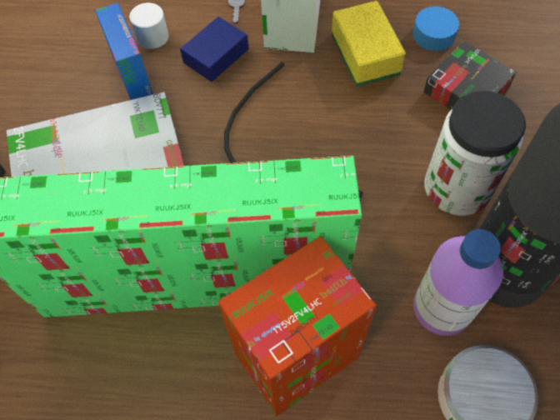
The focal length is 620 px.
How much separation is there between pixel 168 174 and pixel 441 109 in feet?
1.284

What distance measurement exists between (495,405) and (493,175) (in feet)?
0.708

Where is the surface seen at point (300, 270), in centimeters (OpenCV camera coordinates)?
(1.6, 4.7, 48.4)

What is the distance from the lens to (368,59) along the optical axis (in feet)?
2.409

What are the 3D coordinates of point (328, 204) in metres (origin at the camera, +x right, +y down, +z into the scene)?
(0.038, -0.004, 0.480)

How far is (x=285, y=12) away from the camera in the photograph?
739mm

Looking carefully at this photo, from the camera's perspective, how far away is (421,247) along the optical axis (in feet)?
2.176

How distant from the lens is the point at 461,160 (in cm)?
59.0

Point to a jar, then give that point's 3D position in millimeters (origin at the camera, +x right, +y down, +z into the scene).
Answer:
[474, 152], at (182, -54, 574)

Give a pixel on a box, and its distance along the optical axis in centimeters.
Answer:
(156,230), 47.8 centimeters

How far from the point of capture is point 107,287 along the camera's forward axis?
57.6cm

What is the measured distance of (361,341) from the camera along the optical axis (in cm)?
54.7

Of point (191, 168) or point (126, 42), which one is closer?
point (191, 168)

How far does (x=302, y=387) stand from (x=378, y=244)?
0.190 meters

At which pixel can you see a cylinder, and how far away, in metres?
[149, 25], 0.769 metres

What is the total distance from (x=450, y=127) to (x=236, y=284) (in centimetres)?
25.4

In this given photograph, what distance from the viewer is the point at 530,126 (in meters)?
0.733

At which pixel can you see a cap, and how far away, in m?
(435, 28), 0.778 m

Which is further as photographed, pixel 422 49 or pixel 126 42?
pixel 422 49

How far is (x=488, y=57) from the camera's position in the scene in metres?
0.747
